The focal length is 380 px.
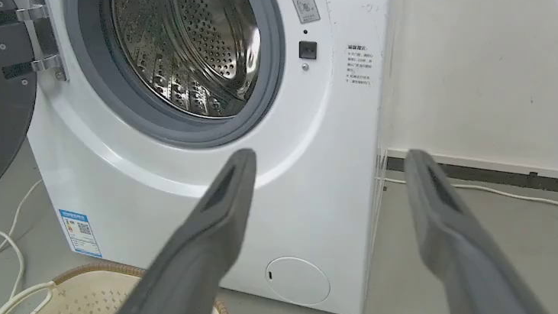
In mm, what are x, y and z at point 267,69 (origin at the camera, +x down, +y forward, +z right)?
(-114, 484, -14)

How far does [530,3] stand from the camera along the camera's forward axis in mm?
754

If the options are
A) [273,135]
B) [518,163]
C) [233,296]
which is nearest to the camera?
[273,135]

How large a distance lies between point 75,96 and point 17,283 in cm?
43.0

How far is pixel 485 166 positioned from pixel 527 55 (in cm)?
30.8

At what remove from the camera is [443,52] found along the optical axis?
34.19 inches

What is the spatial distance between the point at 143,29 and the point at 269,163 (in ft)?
1.188

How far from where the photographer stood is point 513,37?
2.617ft

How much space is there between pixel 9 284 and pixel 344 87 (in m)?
0.786

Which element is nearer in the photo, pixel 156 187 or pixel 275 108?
pixel 275 108

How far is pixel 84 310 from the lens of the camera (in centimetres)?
63.2

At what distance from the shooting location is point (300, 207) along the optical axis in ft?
1.832

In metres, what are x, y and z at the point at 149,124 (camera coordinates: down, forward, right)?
(-0.053, 0.613, -0.202)

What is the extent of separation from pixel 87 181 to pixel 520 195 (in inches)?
39.55

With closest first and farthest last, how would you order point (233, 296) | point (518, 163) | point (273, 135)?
point (273, 135), point (233, 296), point (518, 163)

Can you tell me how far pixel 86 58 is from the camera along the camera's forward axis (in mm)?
589

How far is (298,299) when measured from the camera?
66.5 cm

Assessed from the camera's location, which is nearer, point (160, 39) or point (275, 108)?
point (275, 108)

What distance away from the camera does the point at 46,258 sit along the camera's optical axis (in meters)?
0.860

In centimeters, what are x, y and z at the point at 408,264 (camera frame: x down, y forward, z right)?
(22.5, 76.9, 27.2)

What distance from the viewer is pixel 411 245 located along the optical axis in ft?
2.670

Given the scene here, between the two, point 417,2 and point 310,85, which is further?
point 417,2

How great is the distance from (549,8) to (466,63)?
0.683 feet
